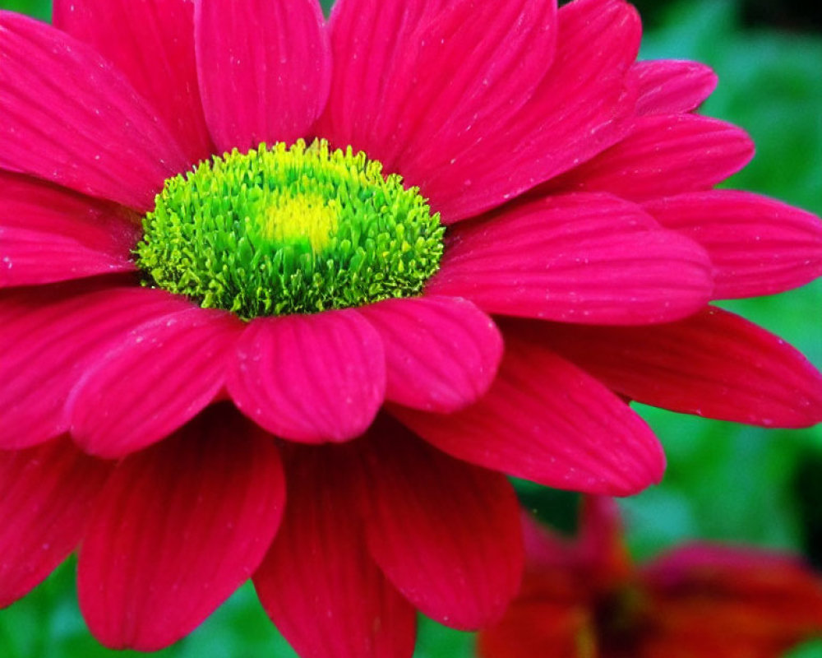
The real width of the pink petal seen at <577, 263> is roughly 0.8cm.
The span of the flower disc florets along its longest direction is 2.1cm.
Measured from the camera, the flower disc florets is 13.7cm away.
